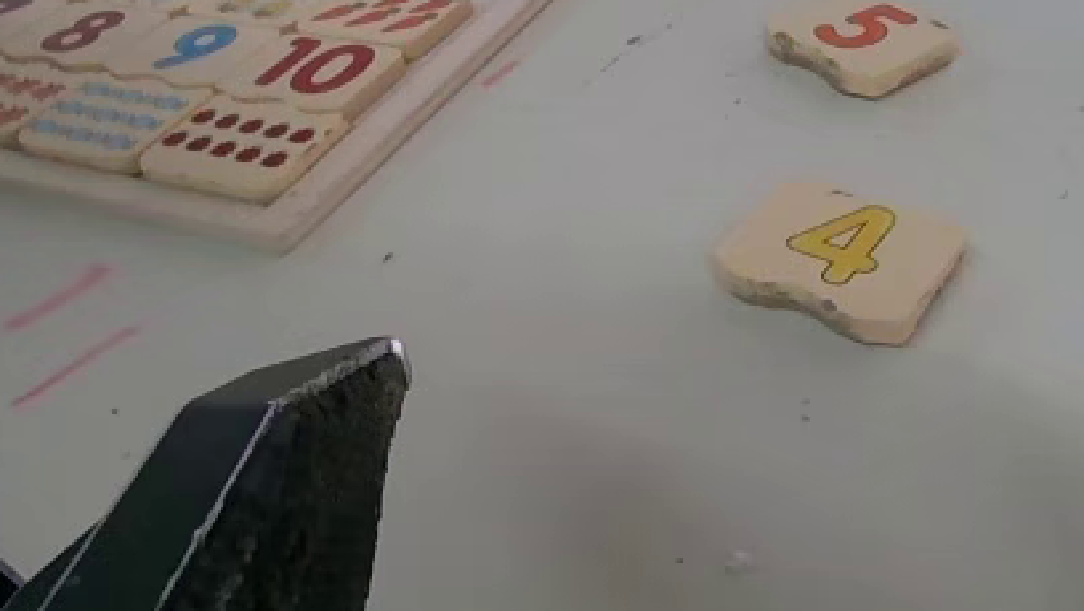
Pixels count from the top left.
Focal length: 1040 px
[INFO] farther from viewpoint the tile near (835,256) vs the puzzle board: puzzle board
[INFO] breadth of the tile near (835,256) (centimeters): 3.6
